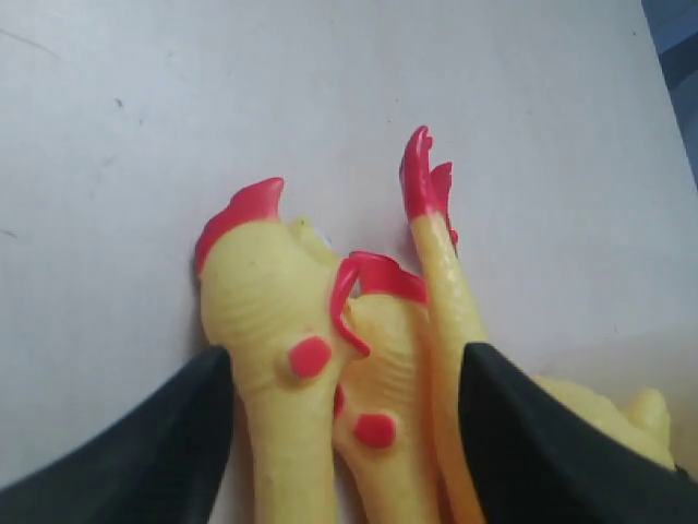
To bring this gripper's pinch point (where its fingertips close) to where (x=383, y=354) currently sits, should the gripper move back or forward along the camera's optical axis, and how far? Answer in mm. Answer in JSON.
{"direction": "forward", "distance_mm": 78}

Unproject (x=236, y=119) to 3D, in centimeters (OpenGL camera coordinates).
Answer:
(-4.9, 5.2, -23.4)

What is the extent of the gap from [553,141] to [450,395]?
25.1 cm

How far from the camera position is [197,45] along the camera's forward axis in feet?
0.776

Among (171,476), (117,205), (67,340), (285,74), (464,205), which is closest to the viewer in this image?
(171,476)

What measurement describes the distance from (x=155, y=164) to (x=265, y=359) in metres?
0.091

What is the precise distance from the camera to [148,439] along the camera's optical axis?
0.260 feet

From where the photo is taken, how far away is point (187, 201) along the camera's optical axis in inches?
8.20

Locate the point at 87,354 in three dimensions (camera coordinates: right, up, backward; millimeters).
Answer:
(-83, -37, -173)

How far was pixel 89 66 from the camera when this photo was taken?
0.206 meters

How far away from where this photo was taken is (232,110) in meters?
0.234

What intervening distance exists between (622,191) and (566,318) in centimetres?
14.0

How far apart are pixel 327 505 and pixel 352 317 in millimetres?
62

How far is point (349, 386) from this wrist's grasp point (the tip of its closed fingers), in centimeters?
7.9

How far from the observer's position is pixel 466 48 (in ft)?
1.158

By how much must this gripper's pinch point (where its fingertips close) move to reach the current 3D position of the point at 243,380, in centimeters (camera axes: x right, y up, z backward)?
(-3.2, -1.2, -4.9)

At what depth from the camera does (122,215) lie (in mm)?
193

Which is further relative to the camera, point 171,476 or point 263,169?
point 263,169

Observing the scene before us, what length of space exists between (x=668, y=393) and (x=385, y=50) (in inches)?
8.57

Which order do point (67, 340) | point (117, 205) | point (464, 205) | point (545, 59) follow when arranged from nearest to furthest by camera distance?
point (67, 340), point (117, 205), point (464, 205), point (545, 59)

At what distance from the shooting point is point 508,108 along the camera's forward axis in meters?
0.358

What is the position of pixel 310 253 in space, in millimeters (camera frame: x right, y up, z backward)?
(-13, -5, -181)

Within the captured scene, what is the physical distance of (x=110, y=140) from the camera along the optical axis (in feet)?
0.656

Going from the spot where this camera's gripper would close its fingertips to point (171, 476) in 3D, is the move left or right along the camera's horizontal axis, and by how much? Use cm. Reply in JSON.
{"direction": "left", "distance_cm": 2.5}

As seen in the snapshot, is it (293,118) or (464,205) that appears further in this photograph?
(464,205)

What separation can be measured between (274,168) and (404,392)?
109 mm

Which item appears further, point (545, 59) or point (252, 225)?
point (545, 59)
